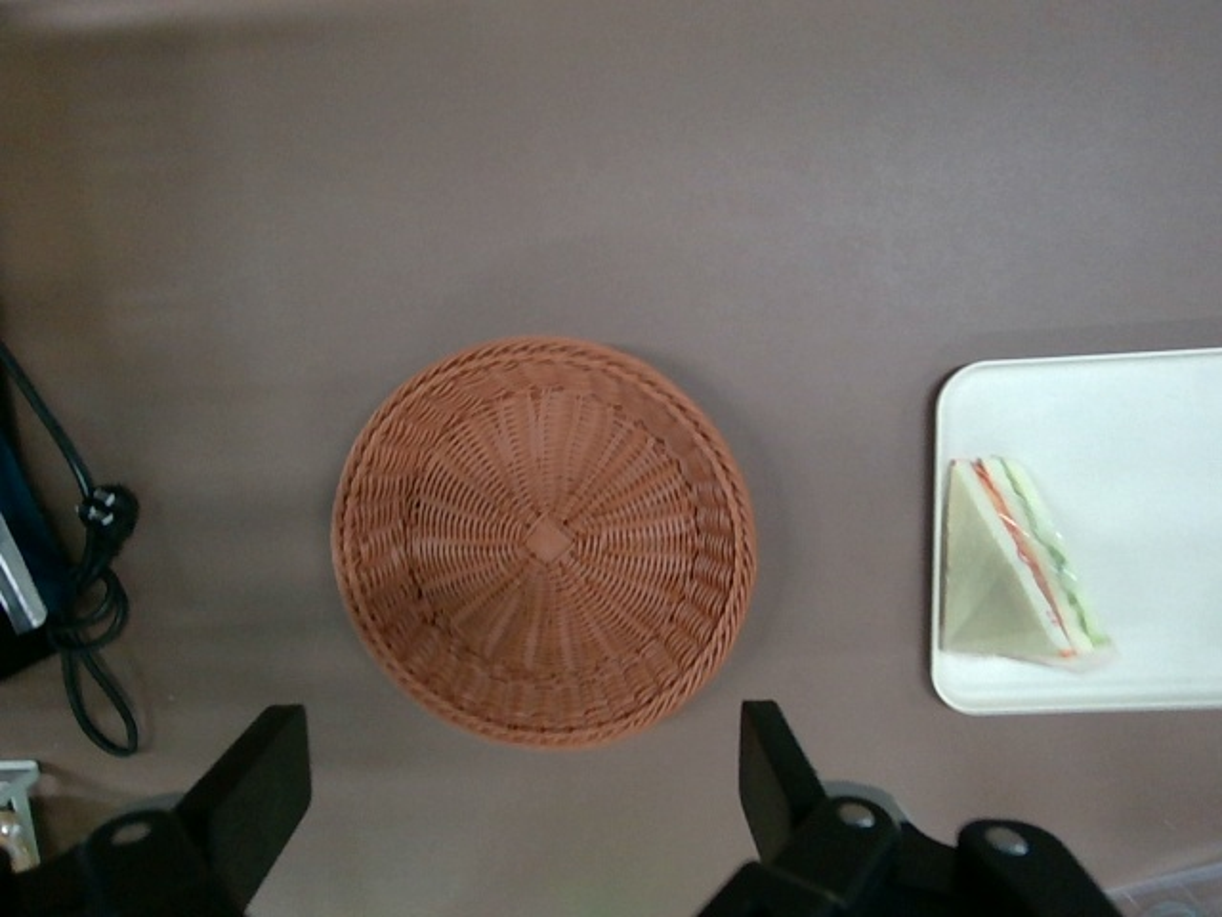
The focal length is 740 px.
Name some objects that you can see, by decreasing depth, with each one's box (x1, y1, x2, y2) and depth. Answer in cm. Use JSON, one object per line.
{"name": "round wicker basket", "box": [332, 338, 756, 747], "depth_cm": 55.2}
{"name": "white rectangular tray", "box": [932, 348, 1222, 714], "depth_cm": 52.4}
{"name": "sandwich", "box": [941, 457, 1111, 669], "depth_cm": 48.2}

